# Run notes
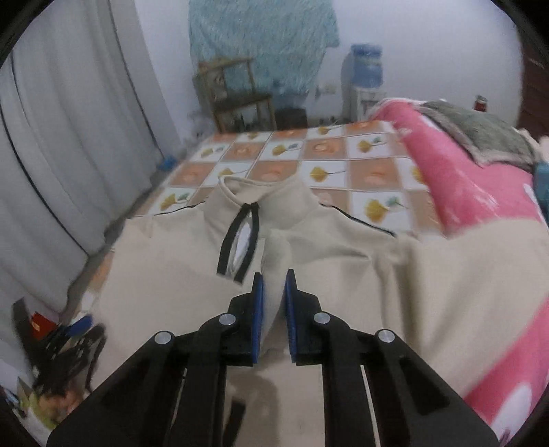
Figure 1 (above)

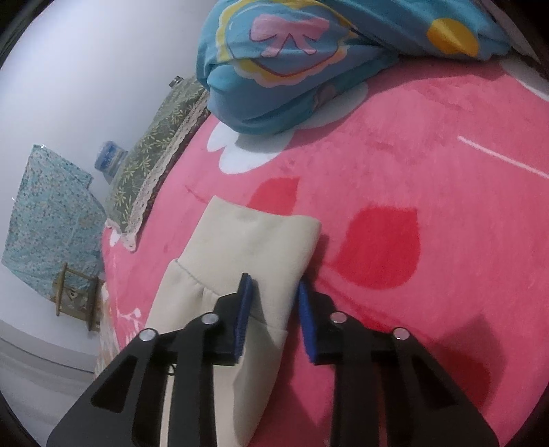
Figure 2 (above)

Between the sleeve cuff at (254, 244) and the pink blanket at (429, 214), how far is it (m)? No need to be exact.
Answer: Looks like 0.1 m.
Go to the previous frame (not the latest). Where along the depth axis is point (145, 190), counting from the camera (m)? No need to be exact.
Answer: Roughly 1.5 m.
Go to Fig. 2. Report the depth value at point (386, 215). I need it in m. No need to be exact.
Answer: It's 0.1 m away.
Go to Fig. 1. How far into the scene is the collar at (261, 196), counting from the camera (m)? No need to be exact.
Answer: That's 0.3 m.
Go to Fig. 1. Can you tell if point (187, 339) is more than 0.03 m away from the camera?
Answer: yep
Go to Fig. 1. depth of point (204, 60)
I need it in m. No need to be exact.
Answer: Point (204, 60) sits about 1.4 m away.
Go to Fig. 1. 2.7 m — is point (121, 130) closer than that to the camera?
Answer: yep
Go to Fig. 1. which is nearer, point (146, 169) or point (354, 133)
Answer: Point (354, 133) is the nearer one.
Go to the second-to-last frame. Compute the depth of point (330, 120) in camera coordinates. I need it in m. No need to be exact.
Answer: That's 1.8 m.
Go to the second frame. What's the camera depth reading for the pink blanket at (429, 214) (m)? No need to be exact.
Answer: Approximately 0.1 m.
